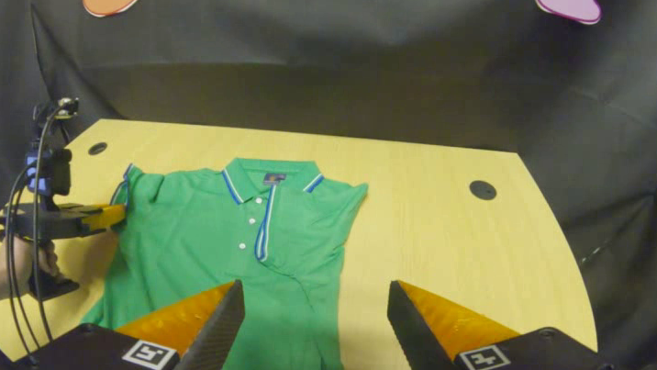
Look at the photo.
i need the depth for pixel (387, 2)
37.5 centimetres
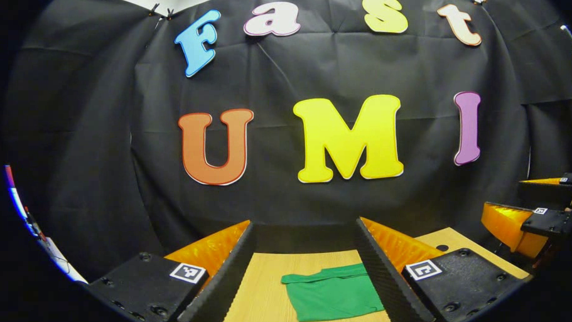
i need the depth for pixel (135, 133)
58.0 centimetres
